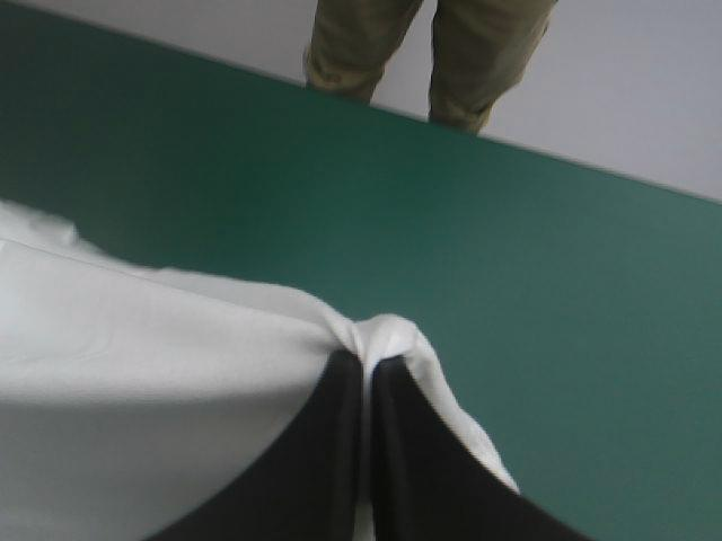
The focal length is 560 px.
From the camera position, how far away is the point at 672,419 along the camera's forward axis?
454 mm

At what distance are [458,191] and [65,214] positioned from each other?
14.54 inches

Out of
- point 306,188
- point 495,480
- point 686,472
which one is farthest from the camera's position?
point 306,188

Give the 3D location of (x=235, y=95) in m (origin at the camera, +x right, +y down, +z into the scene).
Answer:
(-0.134, -0.160, 0.600)

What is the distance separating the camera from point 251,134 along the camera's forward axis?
0.57 metres

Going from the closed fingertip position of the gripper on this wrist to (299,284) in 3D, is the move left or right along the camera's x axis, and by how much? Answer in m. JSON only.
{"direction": "left", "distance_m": 0.055}

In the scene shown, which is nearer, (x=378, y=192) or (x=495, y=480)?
(x=495, y=480)

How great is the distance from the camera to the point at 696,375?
18.63 inches

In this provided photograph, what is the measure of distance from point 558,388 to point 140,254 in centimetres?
37.7

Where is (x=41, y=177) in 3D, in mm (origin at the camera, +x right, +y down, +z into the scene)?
(-301, -63, 531)

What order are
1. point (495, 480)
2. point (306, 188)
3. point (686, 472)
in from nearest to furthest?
point (495, 480) → point (686, 472) → point (306, 188)

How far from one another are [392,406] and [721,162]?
64.28 inches

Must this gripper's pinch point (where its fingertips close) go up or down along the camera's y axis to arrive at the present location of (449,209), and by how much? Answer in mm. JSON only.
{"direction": "up", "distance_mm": 66}

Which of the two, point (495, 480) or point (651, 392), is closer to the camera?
point (495, 480)

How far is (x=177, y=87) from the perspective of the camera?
600mm

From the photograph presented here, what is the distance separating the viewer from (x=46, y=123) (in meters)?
0.56

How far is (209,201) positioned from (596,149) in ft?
3.88

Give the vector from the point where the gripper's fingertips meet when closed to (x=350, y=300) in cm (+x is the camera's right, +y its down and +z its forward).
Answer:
(-1.0, 1.8, 36.6)

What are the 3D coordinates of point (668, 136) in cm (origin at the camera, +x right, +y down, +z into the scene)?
(79.3, -27.6, 144.8)

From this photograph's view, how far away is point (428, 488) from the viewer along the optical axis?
0.07m

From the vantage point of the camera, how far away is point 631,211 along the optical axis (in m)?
0.55

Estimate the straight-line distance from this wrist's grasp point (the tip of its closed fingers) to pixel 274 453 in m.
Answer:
0.04

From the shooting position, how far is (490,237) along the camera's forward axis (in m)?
0.53

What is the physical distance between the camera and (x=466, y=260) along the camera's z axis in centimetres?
51.5

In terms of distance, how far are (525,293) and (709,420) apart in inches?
6.82
